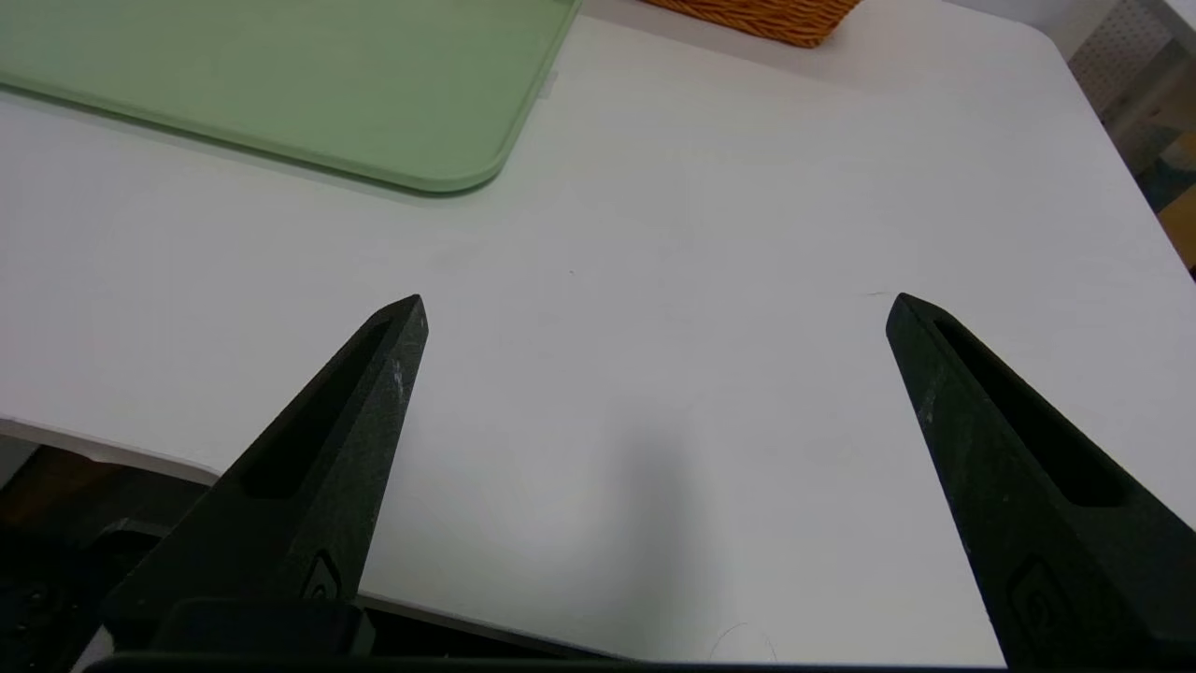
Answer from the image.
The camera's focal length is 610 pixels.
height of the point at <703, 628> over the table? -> 0.0 cm
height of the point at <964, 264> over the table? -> 0.0 cm
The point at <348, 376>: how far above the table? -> 11.6 cm
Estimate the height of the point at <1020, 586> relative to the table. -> 13.0 cm
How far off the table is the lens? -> 20.1 cm
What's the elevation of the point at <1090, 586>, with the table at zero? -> 14.2 cm
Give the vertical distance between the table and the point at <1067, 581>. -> 13.9 cm
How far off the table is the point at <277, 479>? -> 12.0 cm
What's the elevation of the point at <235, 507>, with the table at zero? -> 12.6 cm
